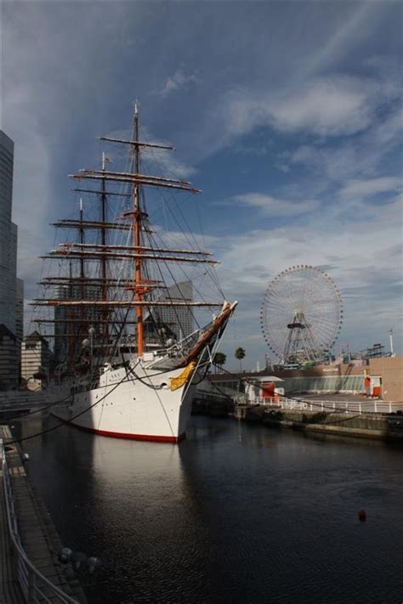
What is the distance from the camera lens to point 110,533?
15953 mm

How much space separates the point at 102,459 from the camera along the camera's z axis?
29.0 meters

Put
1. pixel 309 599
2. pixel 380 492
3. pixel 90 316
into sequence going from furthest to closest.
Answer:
pixel 90 316, pixel 380 492, pixel 309 599

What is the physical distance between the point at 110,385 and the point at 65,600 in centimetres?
2962

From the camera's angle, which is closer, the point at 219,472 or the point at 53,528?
the point at 53,528

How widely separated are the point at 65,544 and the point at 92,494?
605cm

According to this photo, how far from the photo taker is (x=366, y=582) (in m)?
12.3

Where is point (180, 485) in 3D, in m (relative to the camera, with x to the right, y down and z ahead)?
(-0.97, 8.55, 22.41)

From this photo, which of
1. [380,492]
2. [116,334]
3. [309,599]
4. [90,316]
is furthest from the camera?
[90,316]

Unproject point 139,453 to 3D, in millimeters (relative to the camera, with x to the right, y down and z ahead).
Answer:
(-3875, 9384, 29828)

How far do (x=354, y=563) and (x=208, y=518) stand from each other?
5796 mm

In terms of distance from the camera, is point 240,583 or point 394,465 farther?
point 394,465

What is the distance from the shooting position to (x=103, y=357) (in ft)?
151

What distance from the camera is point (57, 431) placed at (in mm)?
46094

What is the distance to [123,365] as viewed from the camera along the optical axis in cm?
3519

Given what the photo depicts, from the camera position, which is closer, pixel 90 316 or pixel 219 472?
pixel 219 472

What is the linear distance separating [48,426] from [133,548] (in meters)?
41.0

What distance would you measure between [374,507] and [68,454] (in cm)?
2083

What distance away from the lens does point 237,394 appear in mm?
60188

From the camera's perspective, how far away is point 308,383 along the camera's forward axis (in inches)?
2648

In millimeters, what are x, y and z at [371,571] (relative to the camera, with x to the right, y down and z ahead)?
(4534, 7204, 12859)

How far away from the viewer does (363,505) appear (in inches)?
720

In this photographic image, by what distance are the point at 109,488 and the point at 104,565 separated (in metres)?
8.99
